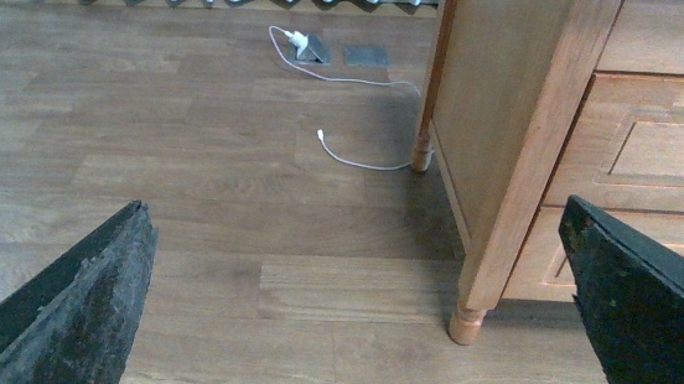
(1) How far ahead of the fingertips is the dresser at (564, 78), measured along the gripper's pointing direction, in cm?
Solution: Around 30 centimeters to go.
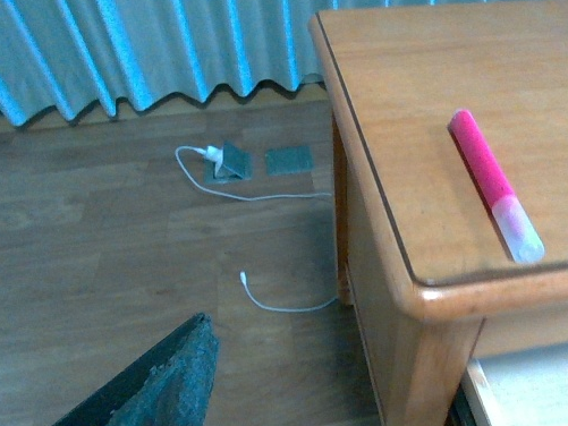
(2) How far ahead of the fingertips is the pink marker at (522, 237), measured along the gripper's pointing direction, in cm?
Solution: Around 13 centimeters to go.
